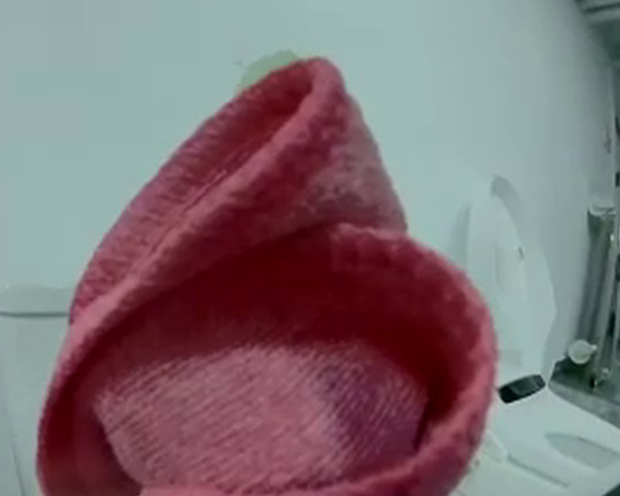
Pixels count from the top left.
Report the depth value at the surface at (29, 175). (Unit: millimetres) 382 millimetres
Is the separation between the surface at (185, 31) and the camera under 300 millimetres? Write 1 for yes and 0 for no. 0
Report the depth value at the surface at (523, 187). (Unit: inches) 43.1 inches
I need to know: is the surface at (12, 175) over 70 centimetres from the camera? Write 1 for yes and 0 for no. 0
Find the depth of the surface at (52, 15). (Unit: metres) 0.393 metres
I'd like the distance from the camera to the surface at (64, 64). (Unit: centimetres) 40.6 centimetres
